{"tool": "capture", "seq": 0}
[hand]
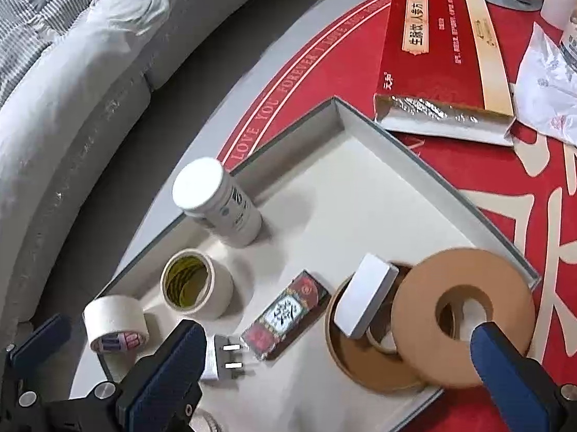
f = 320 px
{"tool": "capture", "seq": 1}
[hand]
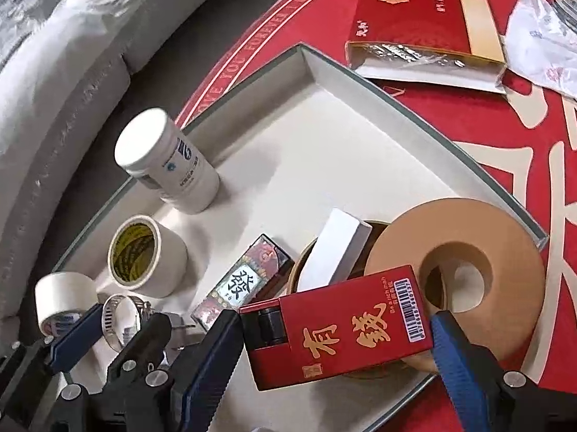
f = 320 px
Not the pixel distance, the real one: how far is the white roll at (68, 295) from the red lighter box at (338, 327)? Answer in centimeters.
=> 17.7
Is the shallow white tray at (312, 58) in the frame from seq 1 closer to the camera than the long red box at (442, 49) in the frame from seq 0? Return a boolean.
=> true
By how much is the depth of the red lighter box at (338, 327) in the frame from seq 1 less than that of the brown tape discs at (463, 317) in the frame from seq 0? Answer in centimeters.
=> 8.1
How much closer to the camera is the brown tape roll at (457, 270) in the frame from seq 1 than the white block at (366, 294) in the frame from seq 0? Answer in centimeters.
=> 3.6
